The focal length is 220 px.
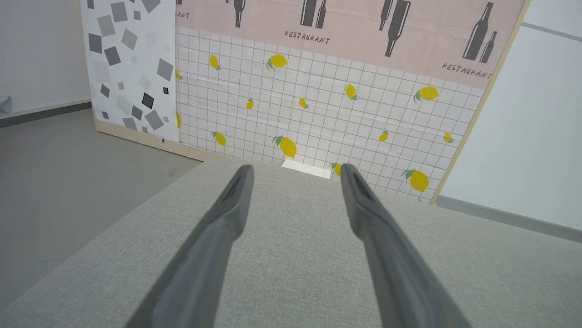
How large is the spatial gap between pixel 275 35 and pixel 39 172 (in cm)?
118.2

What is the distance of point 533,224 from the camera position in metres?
1.098

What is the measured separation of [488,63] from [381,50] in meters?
0.373

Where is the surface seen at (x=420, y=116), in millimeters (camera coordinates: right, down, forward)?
(516, -153, 869)

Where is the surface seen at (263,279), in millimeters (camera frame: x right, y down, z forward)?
(-30, 143, 255)

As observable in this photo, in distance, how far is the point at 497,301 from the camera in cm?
26.4

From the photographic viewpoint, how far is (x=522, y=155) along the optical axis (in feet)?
3.267

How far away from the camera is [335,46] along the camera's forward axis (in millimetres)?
848

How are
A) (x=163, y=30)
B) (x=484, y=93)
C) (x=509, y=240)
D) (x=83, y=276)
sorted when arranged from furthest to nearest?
1. (x=163, y=30)
2. (x=484, y=93)
3. (x=509, y=240)
4. (x=83, y=276)

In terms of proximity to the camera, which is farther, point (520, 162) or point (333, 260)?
point (520, 162)

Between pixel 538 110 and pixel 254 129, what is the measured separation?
1266 mm

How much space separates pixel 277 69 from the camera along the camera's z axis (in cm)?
92.7

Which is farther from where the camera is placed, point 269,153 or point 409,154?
point 269,153

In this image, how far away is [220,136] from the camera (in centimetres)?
111.3

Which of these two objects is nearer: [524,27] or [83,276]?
[83,276]

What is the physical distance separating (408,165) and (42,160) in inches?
66.14

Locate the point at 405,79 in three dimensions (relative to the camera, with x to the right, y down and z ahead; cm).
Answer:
(43.9, -28.6, 83.6)

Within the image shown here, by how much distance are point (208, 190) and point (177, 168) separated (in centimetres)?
83.9

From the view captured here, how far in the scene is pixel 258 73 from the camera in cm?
95.0

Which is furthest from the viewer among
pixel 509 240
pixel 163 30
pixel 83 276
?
pixel 163 30

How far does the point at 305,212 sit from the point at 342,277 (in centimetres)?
12.7

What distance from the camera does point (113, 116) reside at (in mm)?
1224

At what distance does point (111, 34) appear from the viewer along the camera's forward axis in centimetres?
102.3
